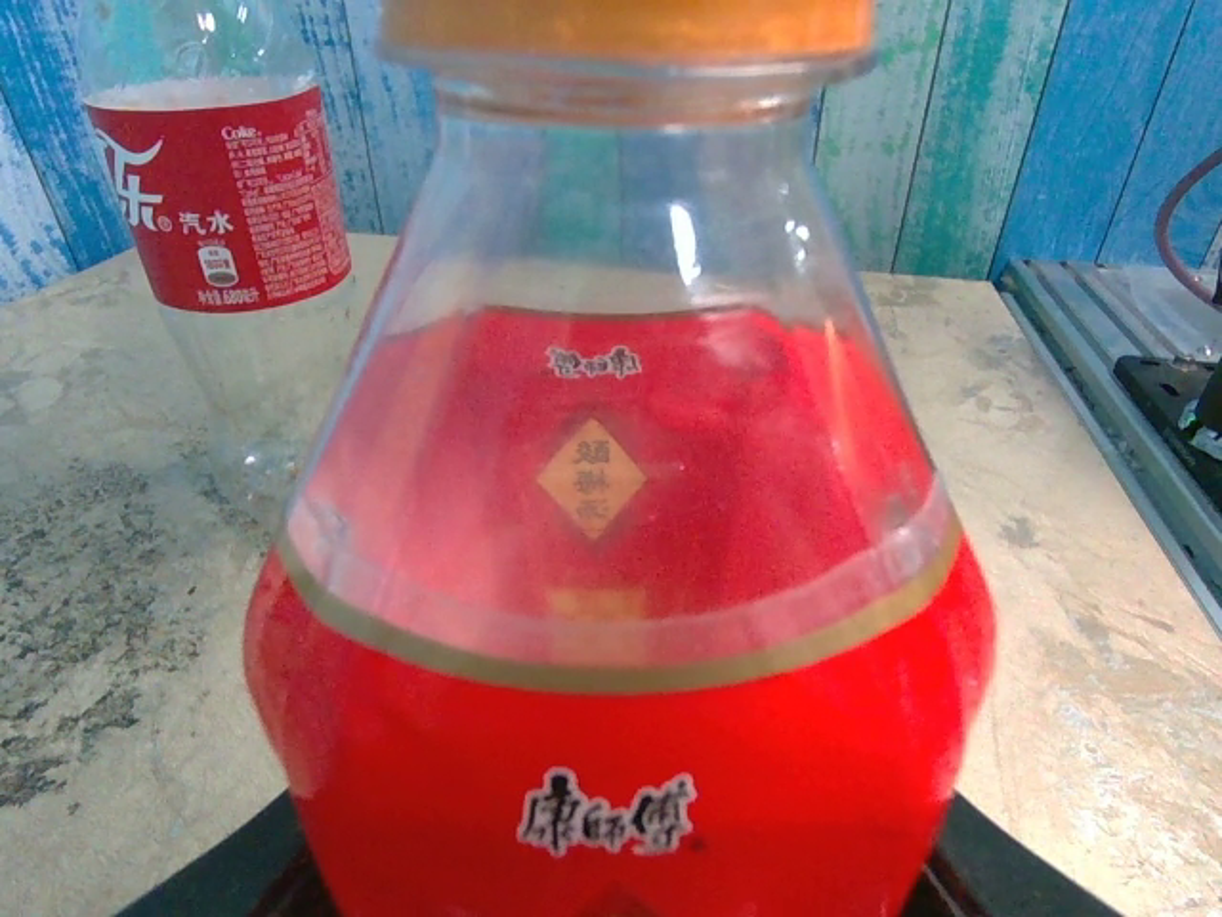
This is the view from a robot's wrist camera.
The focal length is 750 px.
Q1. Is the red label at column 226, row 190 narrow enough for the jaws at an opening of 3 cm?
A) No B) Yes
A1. A)

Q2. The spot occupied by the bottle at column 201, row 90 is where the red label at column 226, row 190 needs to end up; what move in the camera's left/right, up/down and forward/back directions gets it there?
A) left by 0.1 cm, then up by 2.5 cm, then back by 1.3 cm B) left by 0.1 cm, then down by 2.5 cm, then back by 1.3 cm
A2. A)

